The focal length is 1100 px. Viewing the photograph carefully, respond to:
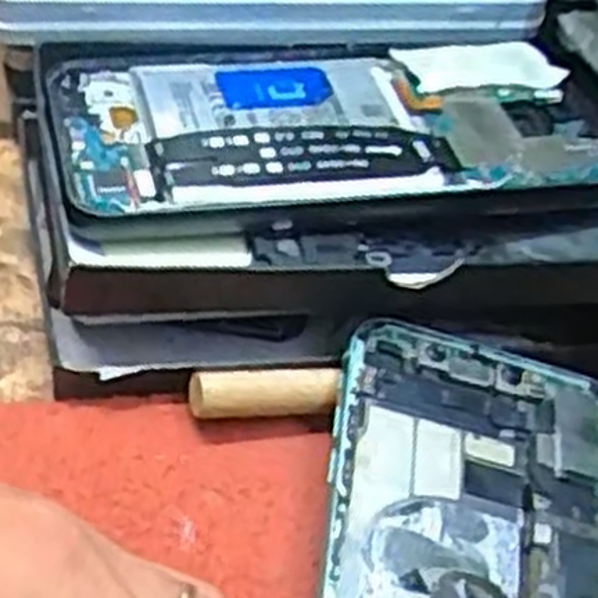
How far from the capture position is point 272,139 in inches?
12.22

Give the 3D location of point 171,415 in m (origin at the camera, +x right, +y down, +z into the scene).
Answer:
(-0.033, 0.030, 0.284)

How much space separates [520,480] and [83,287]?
11.8 centimetres

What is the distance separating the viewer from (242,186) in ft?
0.97

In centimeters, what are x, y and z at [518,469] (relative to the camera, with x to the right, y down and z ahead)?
(5.5, 4.3, 28.3)

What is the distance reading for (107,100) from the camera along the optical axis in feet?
1.08

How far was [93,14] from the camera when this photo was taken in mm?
328

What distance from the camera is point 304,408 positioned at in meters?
0.28

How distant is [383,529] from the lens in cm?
26.0

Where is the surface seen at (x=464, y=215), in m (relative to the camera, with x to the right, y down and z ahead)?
(0.044, -0.022, 0.309)

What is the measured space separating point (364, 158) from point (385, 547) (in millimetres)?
109

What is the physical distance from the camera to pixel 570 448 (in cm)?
28.7

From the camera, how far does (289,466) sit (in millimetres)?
281

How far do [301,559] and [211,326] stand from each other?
7.4 cm

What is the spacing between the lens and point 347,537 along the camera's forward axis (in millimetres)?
253

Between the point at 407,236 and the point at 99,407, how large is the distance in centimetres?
9.5
